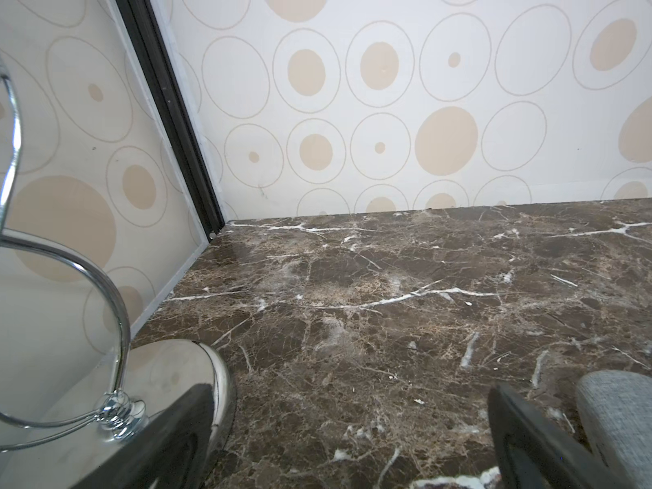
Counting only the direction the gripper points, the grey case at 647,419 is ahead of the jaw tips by 1.4 in.
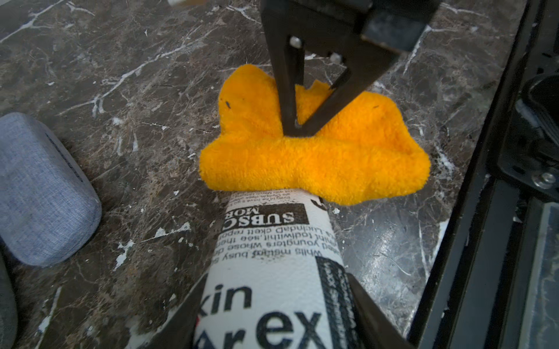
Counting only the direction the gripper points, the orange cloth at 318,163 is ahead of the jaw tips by 1.5 in.
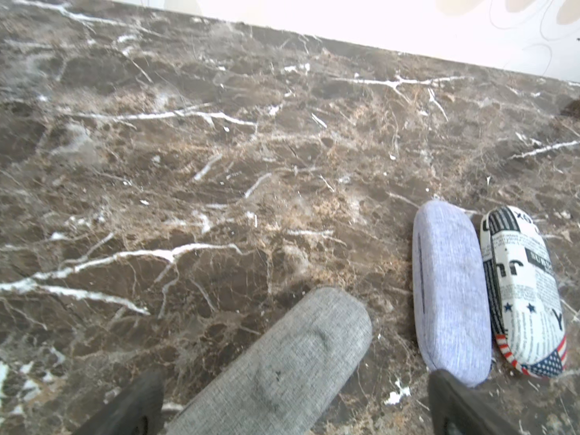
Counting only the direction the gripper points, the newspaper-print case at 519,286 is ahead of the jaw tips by 5.1 in.
